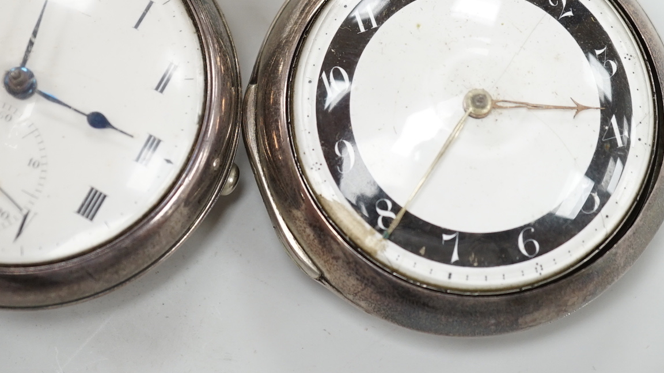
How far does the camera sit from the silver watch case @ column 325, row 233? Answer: 12.9 cm
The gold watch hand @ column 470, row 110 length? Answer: 2.3 cm
